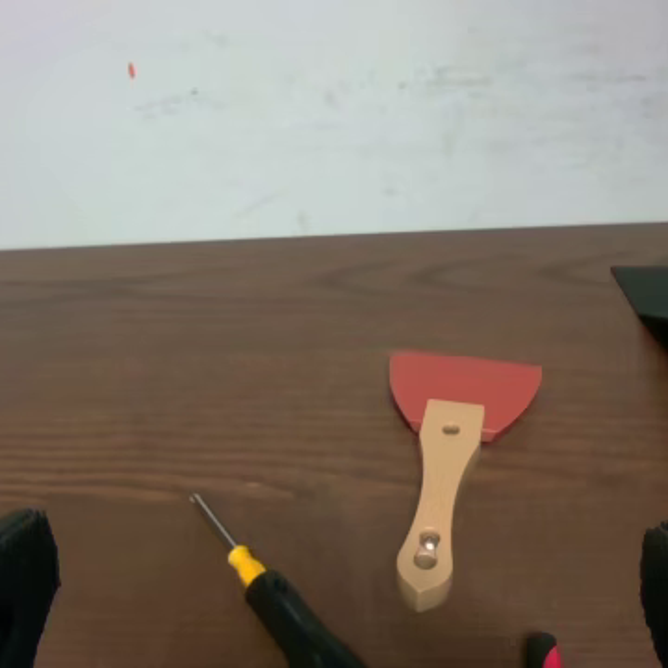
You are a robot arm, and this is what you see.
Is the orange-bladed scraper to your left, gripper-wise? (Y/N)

N

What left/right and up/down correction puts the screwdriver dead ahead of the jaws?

left: 24 millimetres / down: 139 millimetres

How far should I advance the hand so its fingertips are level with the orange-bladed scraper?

240 millimetres

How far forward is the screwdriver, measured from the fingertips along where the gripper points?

98 millimetres

